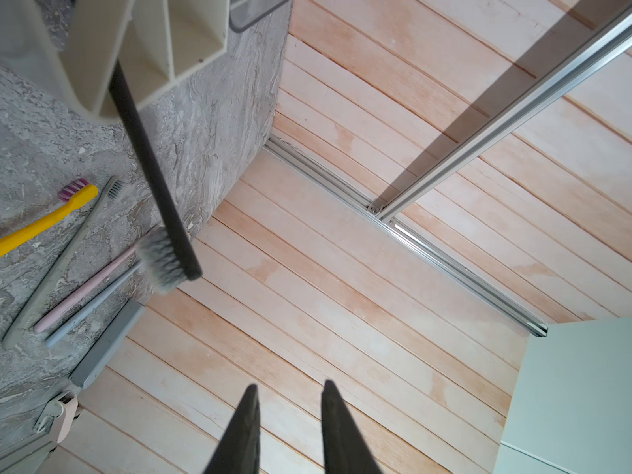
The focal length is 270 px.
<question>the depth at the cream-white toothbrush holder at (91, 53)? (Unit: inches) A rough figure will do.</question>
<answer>3 in</answer>
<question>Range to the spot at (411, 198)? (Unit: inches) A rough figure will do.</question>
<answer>25 in</answer>
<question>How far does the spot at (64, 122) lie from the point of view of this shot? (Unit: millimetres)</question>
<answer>178 mm</answer>
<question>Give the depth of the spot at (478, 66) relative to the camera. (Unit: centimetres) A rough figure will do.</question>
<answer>42 cm</answer>
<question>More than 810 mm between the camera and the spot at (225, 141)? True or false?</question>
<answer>false</answer>
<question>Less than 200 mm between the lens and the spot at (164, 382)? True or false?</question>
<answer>false</answer>
